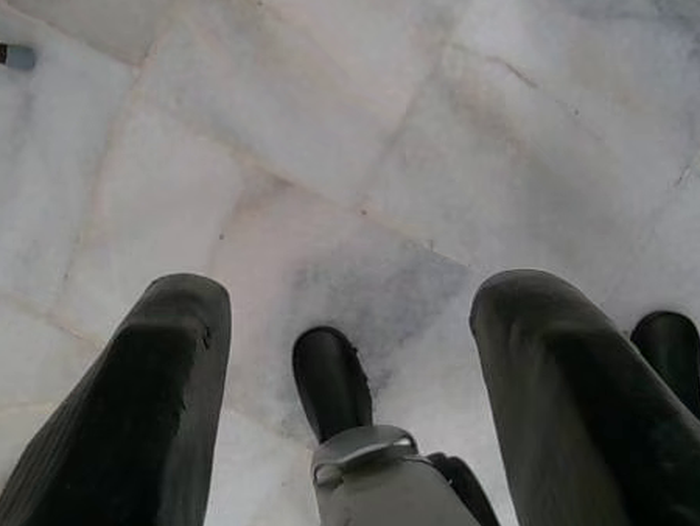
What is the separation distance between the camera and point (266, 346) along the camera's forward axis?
66.2 cm

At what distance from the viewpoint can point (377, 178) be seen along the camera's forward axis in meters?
0.660

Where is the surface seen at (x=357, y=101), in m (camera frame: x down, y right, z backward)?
(-0.168, 0.007, -0.659)

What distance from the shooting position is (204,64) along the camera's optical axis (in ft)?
2.154

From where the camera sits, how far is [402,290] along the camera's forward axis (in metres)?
0.662

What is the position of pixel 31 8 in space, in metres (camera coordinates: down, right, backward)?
(-0.274, -0.342, -0.656)

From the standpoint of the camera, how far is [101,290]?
0.664 meters

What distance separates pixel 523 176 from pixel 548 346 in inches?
24.09

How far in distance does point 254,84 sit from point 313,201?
0.138m

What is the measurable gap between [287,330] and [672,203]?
1.372ft

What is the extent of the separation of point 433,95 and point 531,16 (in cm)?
12.9

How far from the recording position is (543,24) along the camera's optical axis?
660 millimetres

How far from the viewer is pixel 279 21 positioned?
0.656m

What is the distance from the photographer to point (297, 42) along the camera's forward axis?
2.156ft

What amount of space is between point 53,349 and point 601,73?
2.123 feet

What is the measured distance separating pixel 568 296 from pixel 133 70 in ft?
2.151

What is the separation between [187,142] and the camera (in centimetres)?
65.8

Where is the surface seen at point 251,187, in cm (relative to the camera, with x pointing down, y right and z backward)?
(-7.9, -10.4, -65.9)
